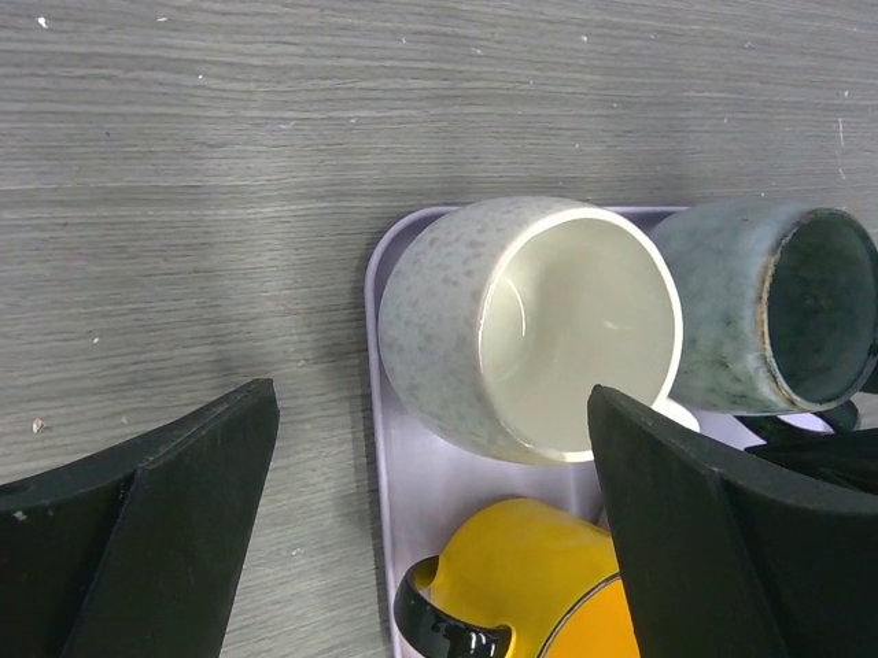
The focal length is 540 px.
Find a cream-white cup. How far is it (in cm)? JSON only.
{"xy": [528, 300], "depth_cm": 23.6}
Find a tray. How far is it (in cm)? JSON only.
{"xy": [434, 483], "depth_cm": 23.9}
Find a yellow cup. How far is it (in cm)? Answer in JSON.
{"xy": [526, 586], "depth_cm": 18.7}
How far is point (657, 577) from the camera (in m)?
0.102
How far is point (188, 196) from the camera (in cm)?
19.7
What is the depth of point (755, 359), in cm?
19.6
